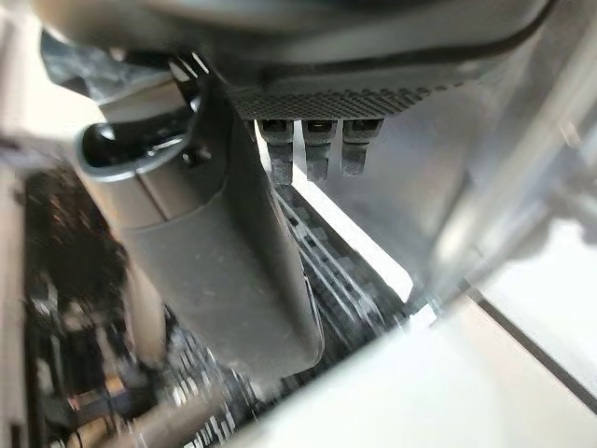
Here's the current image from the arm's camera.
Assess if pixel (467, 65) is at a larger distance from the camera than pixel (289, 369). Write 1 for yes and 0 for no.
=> 0
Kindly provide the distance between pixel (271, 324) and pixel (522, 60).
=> around 0.248 m
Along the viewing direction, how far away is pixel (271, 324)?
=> around 0.081 m
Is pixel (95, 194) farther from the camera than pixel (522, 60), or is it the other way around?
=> pixel (522, 60)
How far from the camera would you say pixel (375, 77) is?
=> around 0.065 m
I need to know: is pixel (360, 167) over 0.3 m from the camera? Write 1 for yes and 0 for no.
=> 0
